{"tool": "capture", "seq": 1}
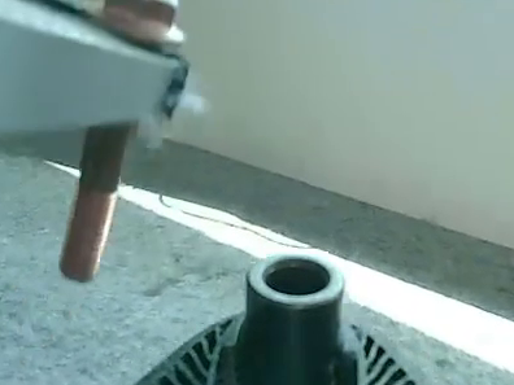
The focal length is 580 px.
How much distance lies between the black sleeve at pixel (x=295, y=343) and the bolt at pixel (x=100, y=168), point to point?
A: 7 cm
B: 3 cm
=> A
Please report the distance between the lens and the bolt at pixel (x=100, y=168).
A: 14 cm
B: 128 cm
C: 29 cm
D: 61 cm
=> A
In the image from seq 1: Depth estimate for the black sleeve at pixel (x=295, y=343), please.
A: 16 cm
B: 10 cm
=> B
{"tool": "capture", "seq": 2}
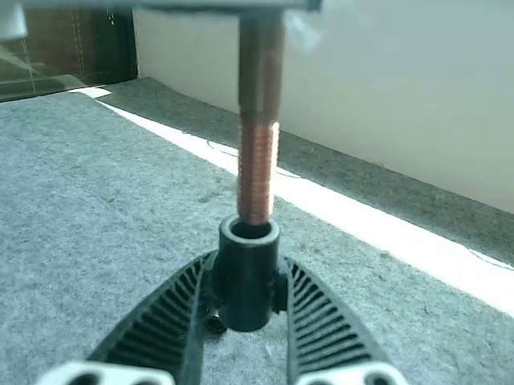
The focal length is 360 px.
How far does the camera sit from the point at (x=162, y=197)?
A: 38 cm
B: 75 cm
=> A
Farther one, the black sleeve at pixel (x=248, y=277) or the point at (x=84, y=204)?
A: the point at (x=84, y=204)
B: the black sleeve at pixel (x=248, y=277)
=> A
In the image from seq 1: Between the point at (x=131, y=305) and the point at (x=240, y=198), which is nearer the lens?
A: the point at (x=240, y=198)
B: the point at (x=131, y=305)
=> B
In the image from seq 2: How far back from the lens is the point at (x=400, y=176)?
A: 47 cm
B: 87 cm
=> A
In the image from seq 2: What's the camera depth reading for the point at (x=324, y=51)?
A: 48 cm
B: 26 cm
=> A
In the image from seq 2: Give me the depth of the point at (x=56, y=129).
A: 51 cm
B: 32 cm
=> A
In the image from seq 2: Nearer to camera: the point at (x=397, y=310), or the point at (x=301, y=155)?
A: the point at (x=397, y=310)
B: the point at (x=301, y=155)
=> A
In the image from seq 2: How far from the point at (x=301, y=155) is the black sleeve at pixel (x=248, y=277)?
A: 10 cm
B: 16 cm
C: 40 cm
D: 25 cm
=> C
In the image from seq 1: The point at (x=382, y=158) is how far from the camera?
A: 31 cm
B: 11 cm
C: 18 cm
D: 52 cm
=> D
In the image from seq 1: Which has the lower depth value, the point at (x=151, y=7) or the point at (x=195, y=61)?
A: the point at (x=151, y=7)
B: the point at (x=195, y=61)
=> A
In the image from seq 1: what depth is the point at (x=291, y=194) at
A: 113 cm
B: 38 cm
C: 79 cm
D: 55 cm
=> D
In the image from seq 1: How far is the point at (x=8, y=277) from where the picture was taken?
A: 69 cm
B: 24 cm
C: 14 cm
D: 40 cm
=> D
